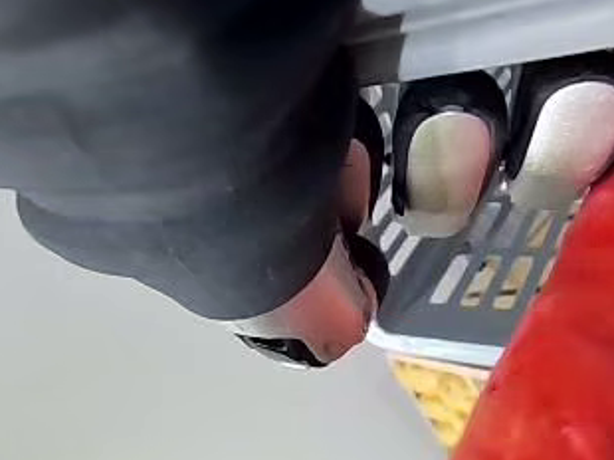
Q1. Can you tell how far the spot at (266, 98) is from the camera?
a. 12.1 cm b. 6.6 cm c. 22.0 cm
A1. b. 6.6 cm

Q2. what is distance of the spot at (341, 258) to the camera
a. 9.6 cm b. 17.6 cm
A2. a. 9.6 cm

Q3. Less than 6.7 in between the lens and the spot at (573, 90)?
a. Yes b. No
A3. a. Yes

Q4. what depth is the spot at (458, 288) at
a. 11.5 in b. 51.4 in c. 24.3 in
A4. a. 11.5 in

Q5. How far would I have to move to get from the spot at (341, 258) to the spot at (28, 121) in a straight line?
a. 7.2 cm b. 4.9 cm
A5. b. 4.9 cm

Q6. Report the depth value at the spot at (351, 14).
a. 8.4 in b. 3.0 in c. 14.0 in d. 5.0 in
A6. b. 3.0 in

